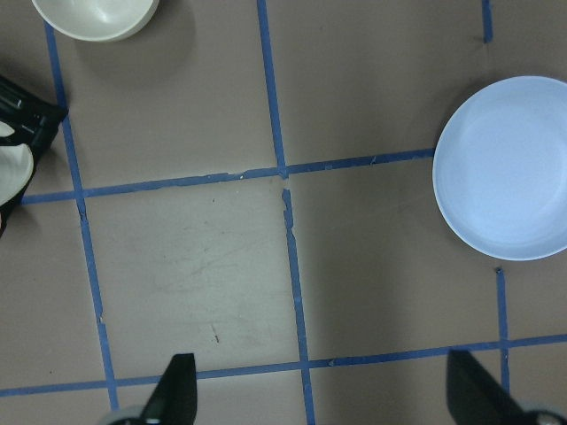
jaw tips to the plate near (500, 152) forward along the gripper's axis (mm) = 316
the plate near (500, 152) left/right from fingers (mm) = 227 to the right
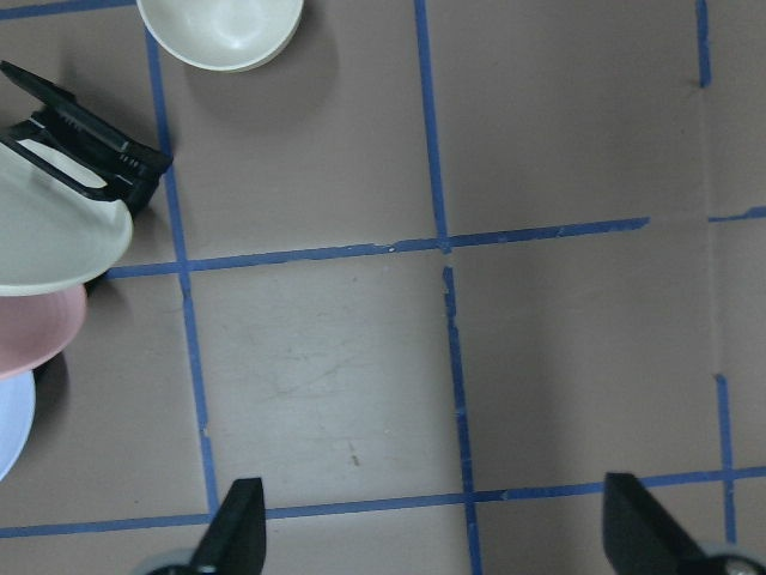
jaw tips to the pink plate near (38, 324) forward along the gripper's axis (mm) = 282
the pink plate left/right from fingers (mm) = 293 to the left
